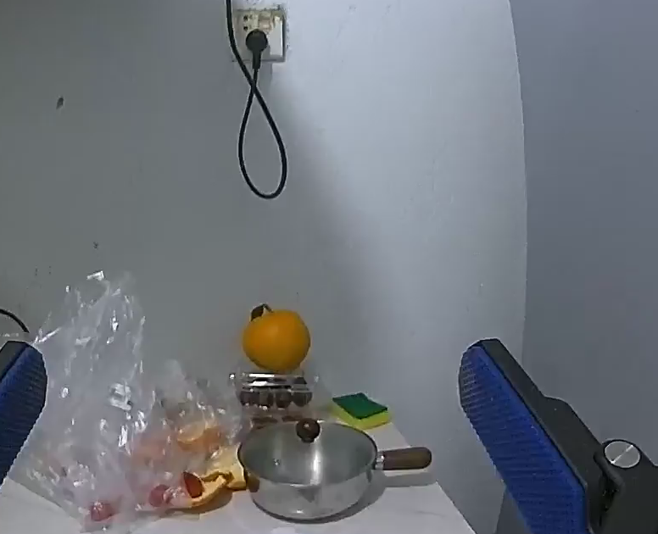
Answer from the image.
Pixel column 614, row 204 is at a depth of 52.0 cm.
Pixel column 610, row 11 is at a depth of 46.5 cm.
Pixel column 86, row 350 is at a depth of 54.1 cm.
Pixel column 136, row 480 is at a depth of 54.1 cm.
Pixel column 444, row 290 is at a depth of 90.1 cm.
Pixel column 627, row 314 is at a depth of 51.0 cm.
